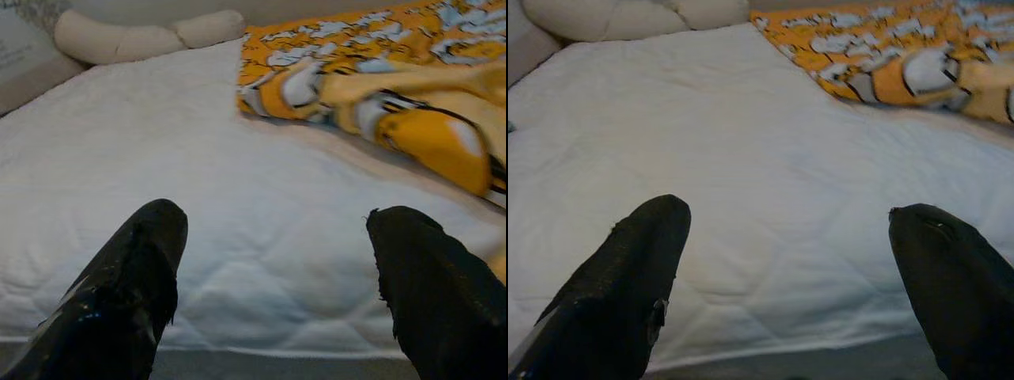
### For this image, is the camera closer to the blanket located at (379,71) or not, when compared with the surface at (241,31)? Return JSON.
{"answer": true}

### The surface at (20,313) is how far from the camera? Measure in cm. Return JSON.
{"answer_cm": 37.6}

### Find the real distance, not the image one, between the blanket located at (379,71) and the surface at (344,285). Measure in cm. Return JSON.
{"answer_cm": 29.5}

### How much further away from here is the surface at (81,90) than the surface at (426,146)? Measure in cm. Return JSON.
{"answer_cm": 67.0}

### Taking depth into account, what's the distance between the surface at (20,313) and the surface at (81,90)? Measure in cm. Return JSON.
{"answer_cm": 83.0}

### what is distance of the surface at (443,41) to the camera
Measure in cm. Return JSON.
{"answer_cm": 73.7}

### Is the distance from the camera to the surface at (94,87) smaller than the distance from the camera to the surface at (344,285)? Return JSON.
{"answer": false}

